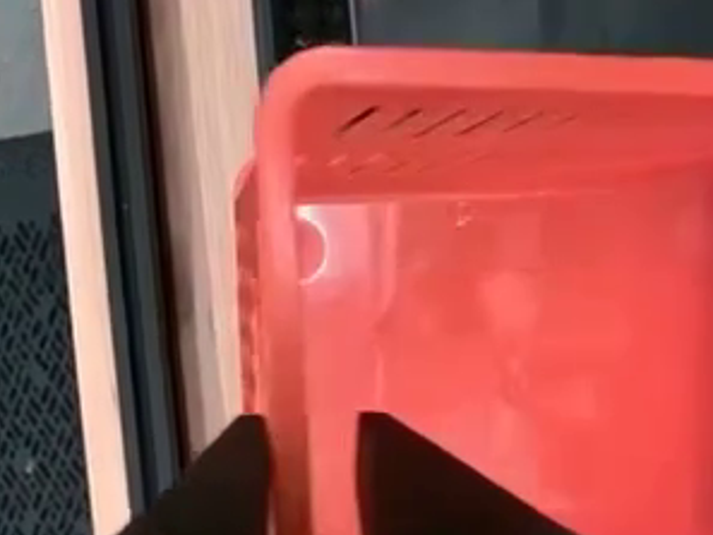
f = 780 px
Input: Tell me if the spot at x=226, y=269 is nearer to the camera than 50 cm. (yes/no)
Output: yes
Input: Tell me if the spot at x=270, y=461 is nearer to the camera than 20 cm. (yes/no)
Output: yes
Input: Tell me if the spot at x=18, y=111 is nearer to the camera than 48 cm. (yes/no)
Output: no
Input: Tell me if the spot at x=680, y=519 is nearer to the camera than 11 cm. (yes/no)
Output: no
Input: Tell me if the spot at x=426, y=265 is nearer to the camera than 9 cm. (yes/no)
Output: no
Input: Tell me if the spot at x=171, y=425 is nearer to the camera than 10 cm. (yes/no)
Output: no
